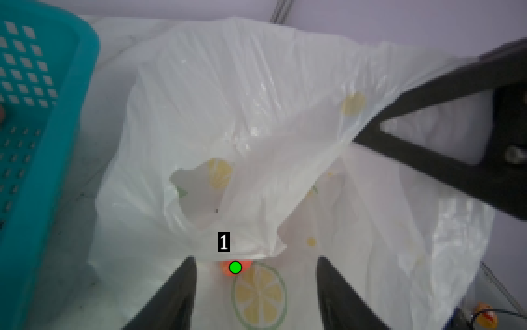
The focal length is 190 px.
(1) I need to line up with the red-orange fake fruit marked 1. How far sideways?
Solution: The left/right displacement of the red-orange fake fruit marked 1 relative to the tool tip is 25 mm left.
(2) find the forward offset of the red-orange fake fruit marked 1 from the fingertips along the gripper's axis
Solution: In the pointing direction, the distance still to close between the jaws and the red-orange fake fruit marked 1 is 77 mm.
